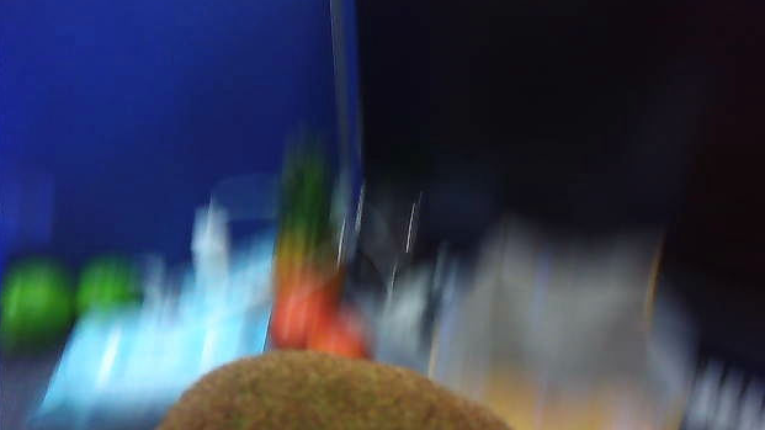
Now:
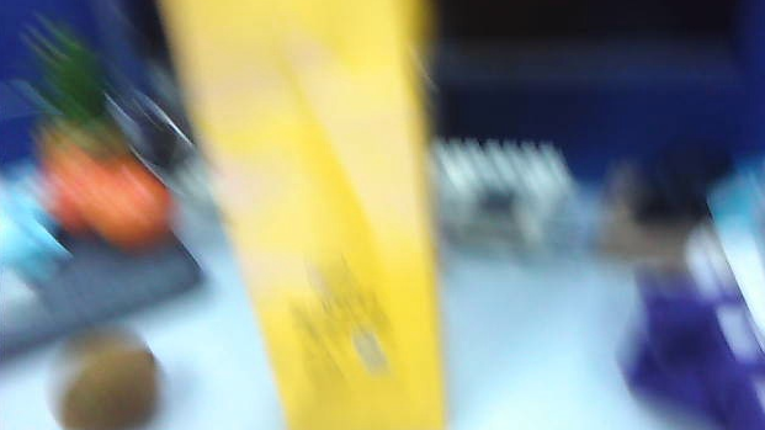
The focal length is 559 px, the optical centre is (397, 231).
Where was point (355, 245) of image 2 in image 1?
out of view
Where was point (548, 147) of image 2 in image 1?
out of view
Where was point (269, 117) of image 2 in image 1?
out of view
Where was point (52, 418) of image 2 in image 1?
out of view
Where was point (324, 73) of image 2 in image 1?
out of view
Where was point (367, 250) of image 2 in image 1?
out of view
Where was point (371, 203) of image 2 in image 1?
out of view
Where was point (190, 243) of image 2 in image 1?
hidden
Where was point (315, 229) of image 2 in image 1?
out of view
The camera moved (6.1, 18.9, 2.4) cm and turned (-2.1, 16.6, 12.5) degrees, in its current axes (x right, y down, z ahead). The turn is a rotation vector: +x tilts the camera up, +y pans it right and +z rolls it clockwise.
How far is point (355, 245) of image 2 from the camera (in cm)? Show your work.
Match in image 1: out of view, so can't triangulate
Estimated depth: about 27.1 cm
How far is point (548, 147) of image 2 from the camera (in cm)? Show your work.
Match in image 1: out of view, so can't triangulate
Estimated depth: about 63.3 cm
